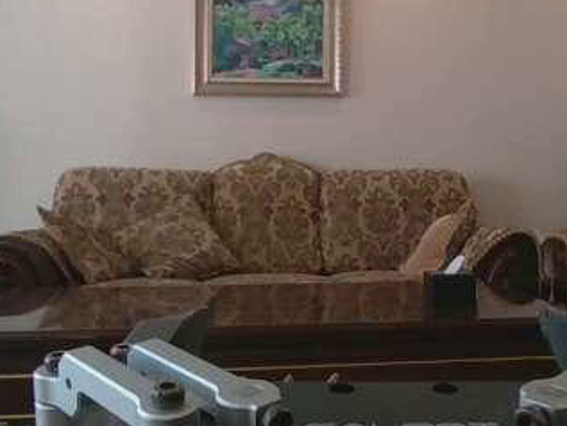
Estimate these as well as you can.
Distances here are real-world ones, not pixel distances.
distance between the spot at (x=111, y=190) and the spot at (x=322, y=349) = 1.99 m
measured depth of the spot at (x=203, y=77) = 3.67 m
real distance the spot at (x=203, y=77) to the spot at (x=136, y=115) = 0.39 m
farther one between the spot at (x=530, y=138) and the spot at (x=322, y=349) = the spot at (x=530, y=138)
